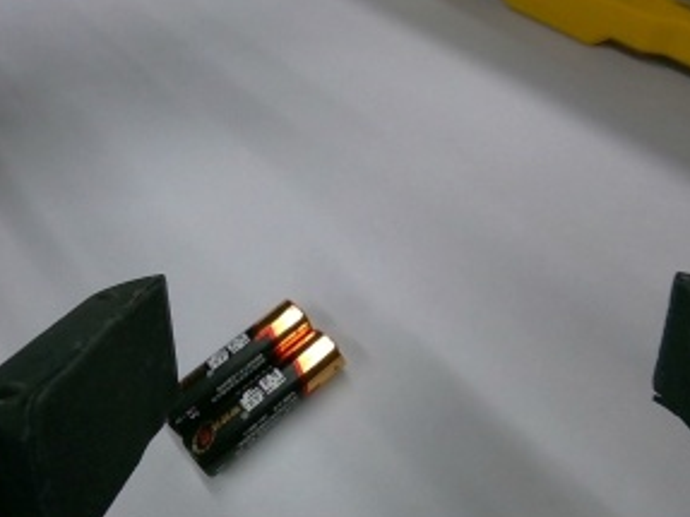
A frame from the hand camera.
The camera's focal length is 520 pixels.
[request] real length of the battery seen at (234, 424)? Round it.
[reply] Roughly 5 cm.
